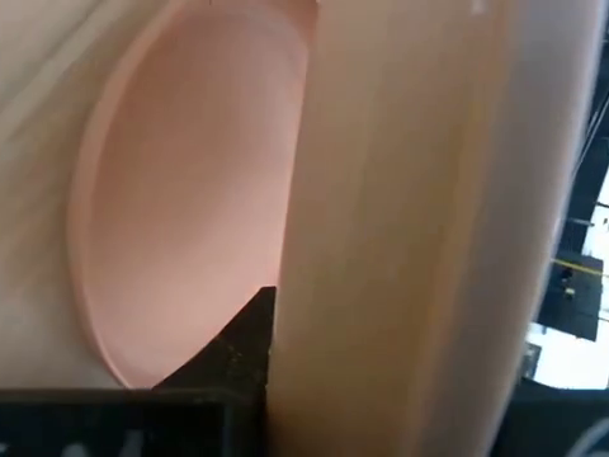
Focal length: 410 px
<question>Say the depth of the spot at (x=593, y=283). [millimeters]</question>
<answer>2365 mm</answer>
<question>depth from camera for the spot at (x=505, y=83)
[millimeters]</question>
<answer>45 mm</answer>
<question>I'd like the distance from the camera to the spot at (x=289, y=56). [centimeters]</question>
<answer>19.2 cm</answer>
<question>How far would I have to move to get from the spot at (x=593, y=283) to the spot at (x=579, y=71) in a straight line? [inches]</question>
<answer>109.7 in</answer>
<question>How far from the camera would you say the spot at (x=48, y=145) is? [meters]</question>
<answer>0.109 m</answer>
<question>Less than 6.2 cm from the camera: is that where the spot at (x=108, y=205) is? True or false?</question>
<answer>False</answer>
